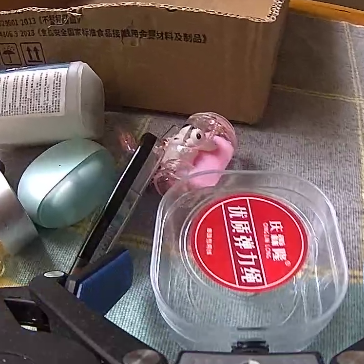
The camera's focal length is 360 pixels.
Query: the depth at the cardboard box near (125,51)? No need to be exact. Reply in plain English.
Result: The camera is separated from the cardboard box near (125,51) by 21 cm.
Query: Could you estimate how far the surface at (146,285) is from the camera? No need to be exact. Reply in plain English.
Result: The surface at (146,285) is at a depth of 16 cm.
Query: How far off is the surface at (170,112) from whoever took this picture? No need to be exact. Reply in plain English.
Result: The surface at (170,112) lies at roughly 24 cm from the camera.
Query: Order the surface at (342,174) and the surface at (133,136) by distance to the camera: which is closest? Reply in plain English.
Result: Of the surface at (342,174) and the surface at (133,136), nearest the camera position is the surface at (342,174).
